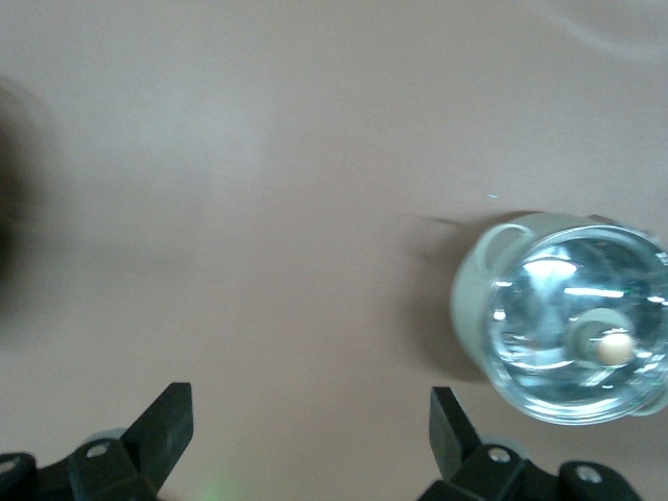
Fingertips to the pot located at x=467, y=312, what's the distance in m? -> 0.389
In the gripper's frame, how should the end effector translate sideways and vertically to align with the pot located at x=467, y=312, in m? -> 0.174 right; 0.041 down
